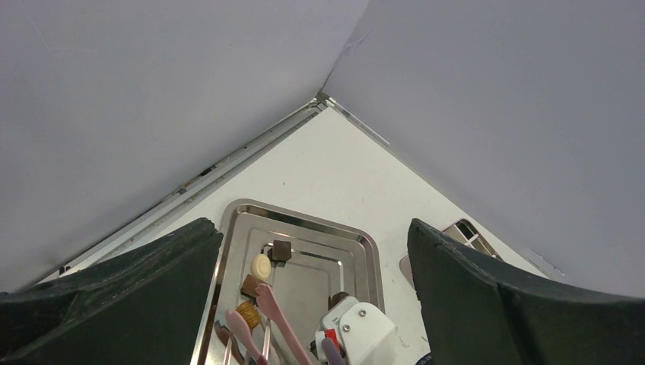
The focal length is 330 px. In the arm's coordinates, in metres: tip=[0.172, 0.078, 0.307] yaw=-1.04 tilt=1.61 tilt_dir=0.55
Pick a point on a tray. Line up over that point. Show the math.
Tray: pixel (332, 266)
Going straight down, the gripper lands: below the image
Offset right in the image ~ 0.162 m
Offset up in the image ~ 0.162 m
Image right, in the arm's axes = (cos(yaw), sin(yaw)) = (cos(-1.04), sin(-1.04)) = (0.506, -0.862)
Image up, in the arm's axes = (-sin(yaw), cos(yaw)) = (0.862, 0.506)
Move = offset right * image right + offset up * image up = 0.162 * (0.506, -0.862) + 0.162 * (0.862, 0.506) = (0.222, -0.058) m
Goal = tip + move = (0.172, 0.078) + (0.222, -0.058) = (0.394, 0.020) m
Distance to move = sqrt(0.222**2 + (-0.058)**2) = 0.229 m
Lined up before the move (within 0.02 m)? 0.229 >= 0.02, so no
